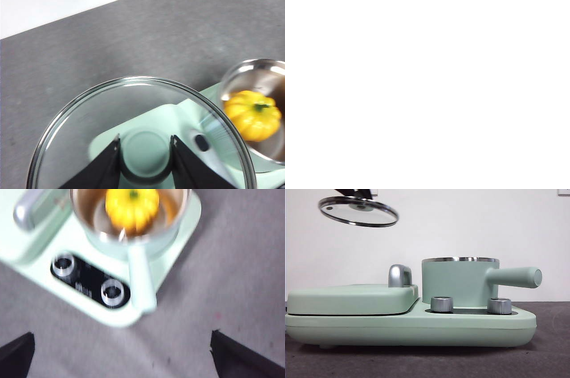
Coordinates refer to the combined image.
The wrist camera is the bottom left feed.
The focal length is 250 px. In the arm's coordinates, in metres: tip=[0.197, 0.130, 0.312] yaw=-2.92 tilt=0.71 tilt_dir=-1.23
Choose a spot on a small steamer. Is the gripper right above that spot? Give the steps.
Small steamer: pixel (132, 202)
Going straight down, the gripper lands at: (141, 358)
Gap right in the picture ≈ -0.005 m
Gap up in the picture ≈ 0.206 m
Picture right, in the arm's axes = (cos(yaw), sin(yaw)) = (cos(-2.92), sin(-2.92)) = (-0.976, -0.220)
Picture up, in the arm's axes = (-sin(yaw), cos(yaw)) = (0.220, -0.976)
Move = gap right × picture right + gap up × picture up = -0.005 × (-0.976, -0.220) + 0.206 × (0.220, -0.976) = (0.050, -0.200) m
New position = tip + move = (0.197, 0.130) + (0.050, -0.200) = (0.247, -0.070) m
Distance to move = √(0.050² + (-0.200)²) = 0.206 m
Lined up (within 0.02 m)? 0.206 ≥ 0.02, so no
